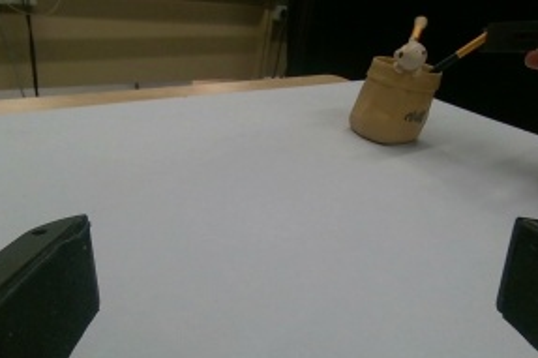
Verify: width of the tan sack-shaped brush pot > 5 centimeters? (Y/N)
Answer: Y
Can you tell how far the tan sack-shaped brush pot is from the camera? [cm] Answer in a sentence.
Answer: That's 42.0 centimeters.
